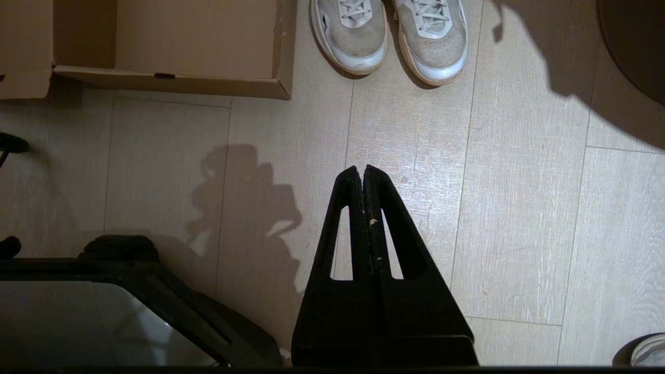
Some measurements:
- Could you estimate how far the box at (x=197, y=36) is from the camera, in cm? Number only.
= 56.5
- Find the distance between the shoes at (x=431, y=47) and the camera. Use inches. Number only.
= 20.0
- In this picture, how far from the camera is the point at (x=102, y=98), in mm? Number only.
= 576
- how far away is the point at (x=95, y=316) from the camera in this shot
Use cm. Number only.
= 33.3
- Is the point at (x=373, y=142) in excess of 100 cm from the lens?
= Nope
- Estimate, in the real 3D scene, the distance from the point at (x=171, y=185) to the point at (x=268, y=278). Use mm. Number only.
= 235
